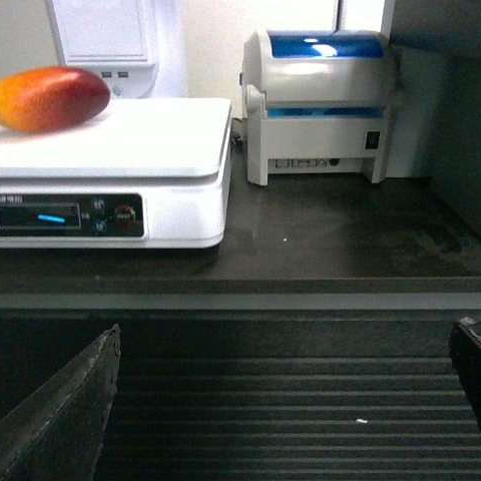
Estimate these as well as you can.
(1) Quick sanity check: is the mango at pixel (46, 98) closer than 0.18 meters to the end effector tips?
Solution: nope
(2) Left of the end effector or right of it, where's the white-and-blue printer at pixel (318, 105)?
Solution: right
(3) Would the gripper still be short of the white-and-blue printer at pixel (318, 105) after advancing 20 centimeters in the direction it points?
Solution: yep
